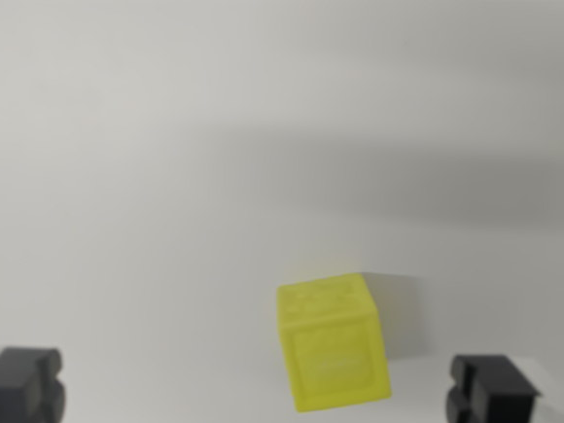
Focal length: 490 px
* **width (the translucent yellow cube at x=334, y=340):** 5.5 cm
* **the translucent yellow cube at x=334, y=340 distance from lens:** 26.4 cm
